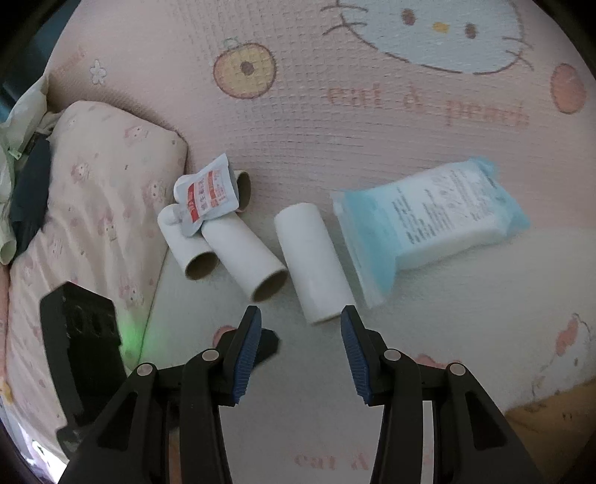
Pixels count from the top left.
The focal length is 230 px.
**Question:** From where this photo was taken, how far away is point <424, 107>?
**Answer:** It's roughly 163 millimeters from the lens.

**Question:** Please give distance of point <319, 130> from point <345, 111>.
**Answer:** Estimated: 36 millimeters.

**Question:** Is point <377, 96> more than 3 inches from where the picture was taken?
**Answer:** yes

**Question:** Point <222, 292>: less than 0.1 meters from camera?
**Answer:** no

